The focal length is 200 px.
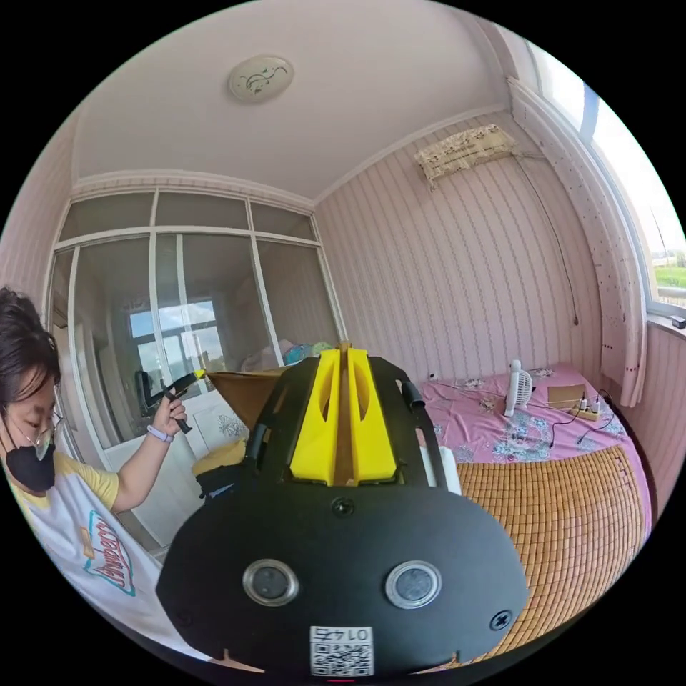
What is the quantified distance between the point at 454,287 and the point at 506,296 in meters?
0.442

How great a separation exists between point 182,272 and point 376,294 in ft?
6.057

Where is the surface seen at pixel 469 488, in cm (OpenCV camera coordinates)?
(47.4, 52.3, 56.6)

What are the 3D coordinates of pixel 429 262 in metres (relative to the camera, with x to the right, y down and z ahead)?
(0.752, -0.768, 1.576)

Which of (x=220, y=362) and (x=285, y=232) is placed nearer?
(x=220, y=362)

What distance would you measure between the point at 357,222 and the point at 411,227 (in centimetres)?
67.0

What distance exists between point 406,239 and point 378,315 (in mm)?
799

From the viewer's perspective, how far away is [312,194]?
2187 millimetres

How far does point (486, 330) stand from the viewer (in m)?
1.378

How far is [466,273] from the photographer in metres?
1.400

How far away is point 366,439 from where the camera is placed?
6.7 cm

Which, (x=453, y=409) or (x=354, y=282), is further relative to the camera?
(x=354, y=282)

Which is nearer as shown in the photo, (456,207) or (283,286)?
(456,207)

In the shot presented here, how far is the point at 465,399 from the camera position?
3.956 ft

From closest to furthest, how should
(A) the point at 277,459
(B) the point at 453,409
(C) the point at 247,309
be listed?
1. (A) the point at 277,459
2. (B) the point at 453,409
3. (C) the point at 247,309

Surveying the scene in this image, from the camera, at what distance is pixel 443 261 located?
149.9 cm

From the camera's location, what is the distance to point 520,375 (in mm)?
845

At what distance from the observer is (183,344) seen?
1319 millimetres

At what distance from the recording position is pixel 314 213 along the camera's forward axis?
2394mm

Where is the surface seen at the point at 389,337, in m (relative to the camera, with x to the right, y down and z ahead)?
(0.447, -0.125, 1.968)

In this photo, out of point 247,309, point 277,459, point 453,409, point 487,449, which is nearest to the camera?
point 277,459

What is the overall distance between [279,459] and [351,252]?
2.337m

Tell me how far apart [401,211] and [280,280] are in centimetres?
147.0
